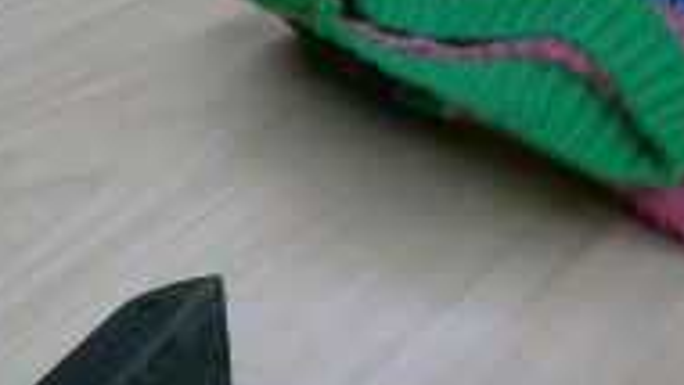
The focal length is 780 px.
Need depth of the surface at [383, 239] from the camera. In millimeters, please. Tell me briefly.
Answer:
Around 191 millimeters.
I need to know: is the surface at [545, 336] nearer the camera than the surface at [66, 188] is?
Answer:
Yes
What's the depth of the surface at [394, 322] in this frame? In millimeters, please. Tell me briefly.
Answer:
Somewhere near 175 millimeters.
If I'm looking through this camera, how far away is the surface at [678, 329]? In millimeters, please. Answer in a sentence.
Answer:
That's 173 millimeters.
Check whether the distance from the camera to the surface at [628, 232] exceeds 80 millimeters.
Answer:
Yes
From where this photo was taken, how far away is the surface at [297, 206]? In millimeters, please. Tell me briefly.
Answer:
Close to 198 millimeters.
